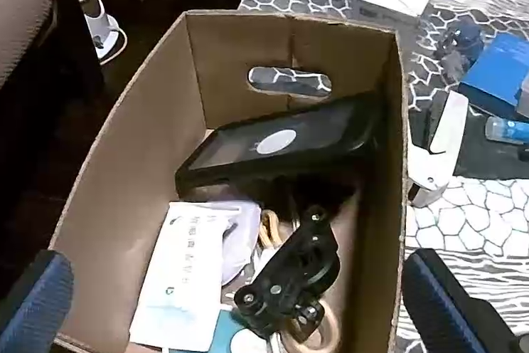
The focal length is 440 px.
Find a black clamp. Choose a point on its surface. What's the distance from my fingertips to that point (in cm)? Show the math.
Where the fingertips would meet: pixel (236, 250), depth: about 13.1 cm
Black clamp: pixel (295, 277), depth: about 30.6 cm
Ahead = object depth - fingertip depth = 30.6 - 13.1 = 17.5 cm
Right of the fingertips: about 4.2 cm
Down from the fingertips: about 6.7 cm
Total distance = sqrt(ahead^2 + right^2 + down^2) = sqrt(17.5^2 + 4.2^2 + 6.7^2) = 19.2 cm
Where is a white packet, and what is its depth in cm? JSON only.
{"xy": [182, 277], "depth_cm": 33.5}
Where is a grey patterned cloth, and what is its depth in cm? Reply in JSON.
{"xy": [523, 229], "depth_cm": 37.0}
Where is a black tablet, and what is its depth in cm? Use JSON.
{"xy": [281, 141], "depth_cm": 38.1}
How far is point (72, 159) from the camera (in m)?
1.036
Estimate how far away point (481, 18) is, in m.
0.598
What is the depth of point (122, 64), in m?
1.285
